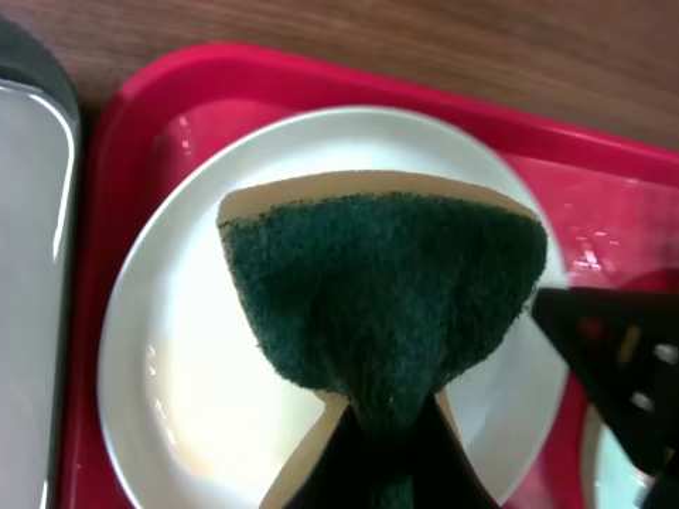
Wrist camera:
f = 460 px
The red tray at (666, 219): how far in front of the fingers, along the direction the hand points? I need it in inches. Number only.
6.8
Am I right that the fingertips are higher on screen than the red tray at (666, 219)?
no
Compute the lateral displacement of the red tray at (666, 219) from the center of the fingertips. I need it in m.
0.156 to the right
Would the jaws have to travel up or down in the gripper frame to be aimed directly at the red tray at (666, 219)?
down
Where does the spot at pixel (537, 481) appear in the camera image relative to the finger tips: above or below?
below
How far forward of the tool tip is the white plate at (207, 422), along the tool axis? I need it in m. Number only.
0.058
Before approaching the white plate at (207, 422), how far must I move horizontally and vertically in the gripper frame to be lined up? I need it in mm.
71 to the left, 62 down
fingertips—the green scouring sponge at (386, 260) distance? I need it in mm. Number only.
39
